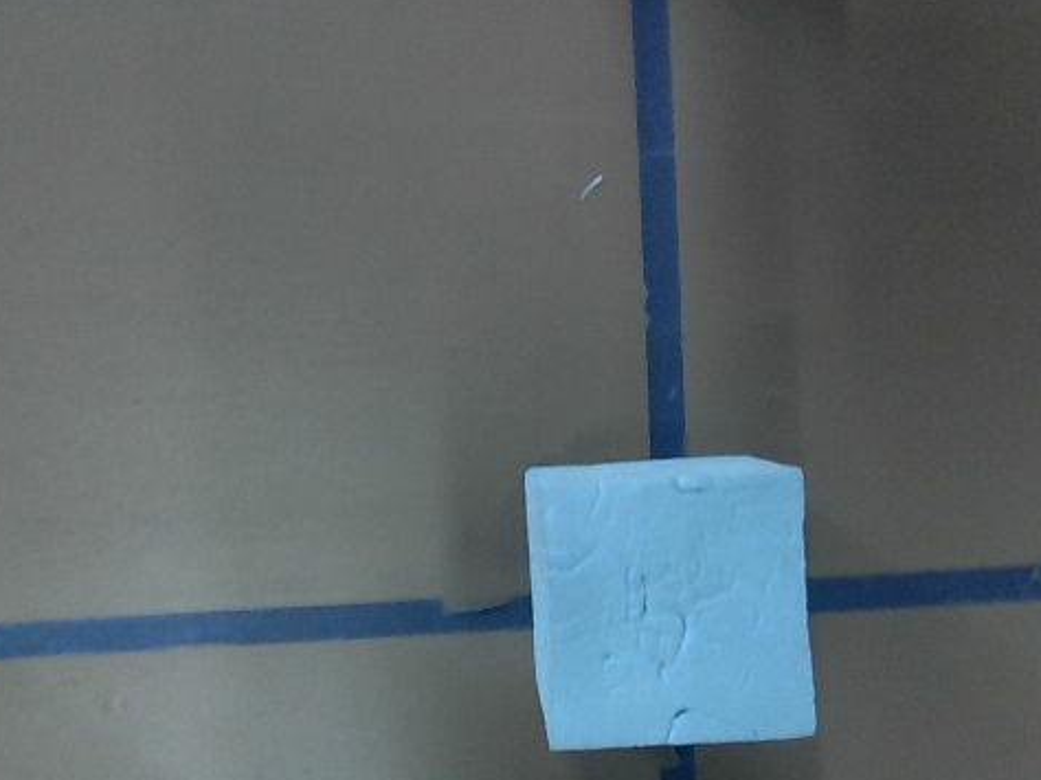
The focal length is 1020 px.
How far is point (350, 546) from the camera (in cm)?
28.3
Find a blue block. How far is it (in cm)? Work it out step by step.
Pixel: (668, 607)
Edges: (534, 609), (803, 595)
Apparent size = √((803 − 534)² + (609 − 595)²) = 269 px
True size ≈ 5.9 cm
Depth = focal length × true size ÷ apparent size = 1020 × 5.9 ÷ 269 = 22.4 cm
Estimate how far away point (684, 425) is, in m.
0.279
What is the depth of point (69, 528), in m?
0.283
